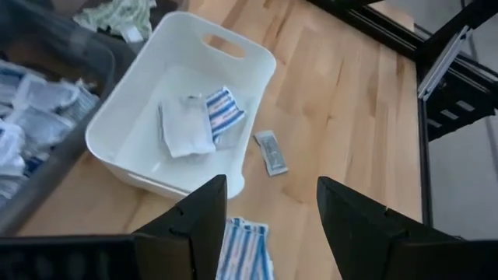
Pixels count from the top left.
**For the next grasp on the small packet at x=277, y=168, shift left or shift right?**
right

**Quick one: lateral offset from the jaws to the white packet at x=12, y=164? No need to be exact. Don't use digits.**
twenty-one centimetres to the left

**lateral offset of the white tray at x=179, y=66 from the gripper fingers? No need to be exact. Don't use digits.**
eleven centimetres to the left

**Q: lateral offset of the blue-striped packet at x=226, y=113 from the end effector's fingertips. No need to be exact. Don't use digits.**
four centimetres to the left

